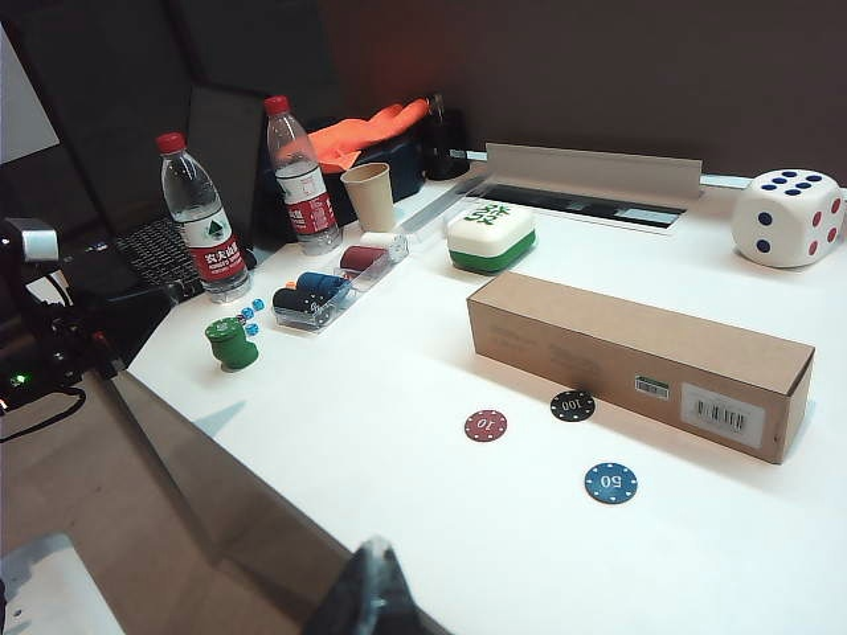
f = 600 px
What is the depth gap between the gripper fingertips and the blue chip, along the approach direction only?
(A) 26.6 centimeters
(B) 10.0 centimeters
(C) 16.3 centimeters
(D) 6.1 centimeters
=> (A)
To grab the blue chip, do I steer left or right?
(A) left
(B) right
=> (B)
Does the TCP fall short of the rectangular box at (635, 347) after 20 centimeters along its heading?
(A) No
(B) Yes
=> (B)
Lateral offset direction of the rectangular box relative to the TCP: left or right?
(A) right
(B) left
=> (A)
